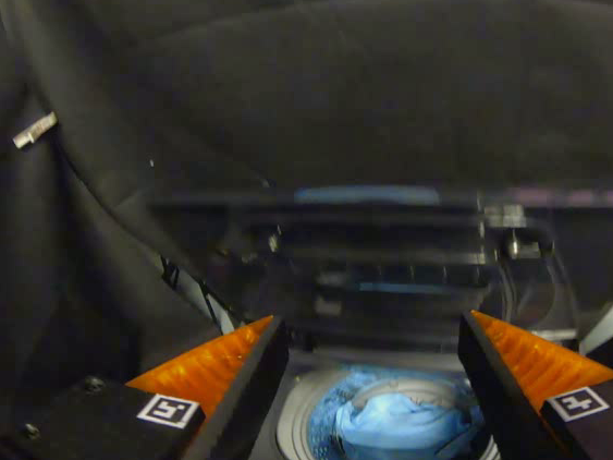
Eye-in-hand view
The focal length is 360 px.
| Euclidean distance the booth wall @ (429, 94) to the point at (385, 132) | 9.8 centimetres |
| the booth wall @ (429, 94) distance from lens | 44.7 centimetres |
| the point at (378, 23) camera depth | 38.3 centimetres |
